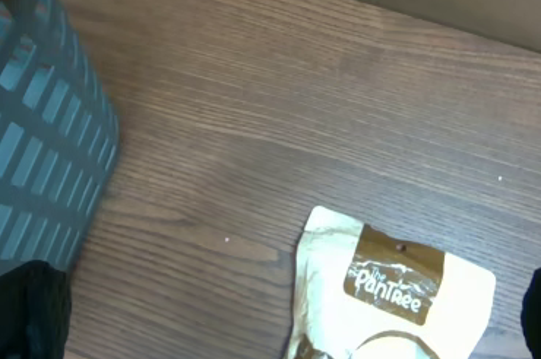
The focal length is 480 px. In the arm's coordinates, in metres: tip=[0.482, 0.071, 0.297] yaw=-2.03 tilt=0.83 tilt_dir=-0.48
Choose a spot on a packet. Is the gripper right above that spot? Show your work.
Packet: pixel (392, 301)
Going straight down, the gripper lands at: (276, 305)
Gap right in the image ≈ 0.088 m
Gap up in the image ≈ 0.003 m
Image right, in the arm's axes = (cos(yaw), sin(yaw)) = (cos(-2.03), sin(-2.03)) = (-0.443, -0.896)
Image up, in the arm's axes = (-sin(yaw), cos(yaw)) = (0.896, -0.443)
Move = gap right × image right + gap up × image up = 0.088 × (-0.443, -0.896) + 0.003 × (0.896, -0.443) = (-0.036, -0.080) m
Target = tip + move = (0.482, 0.071) + (-0.036, -0.080) = (0.446, -0.009) m
Distance to move = √((-0.036)² + (-0.080)²) = 0.088 m
Lined up (within 0.02 m)? 0.088 ≥ 0.02, so no
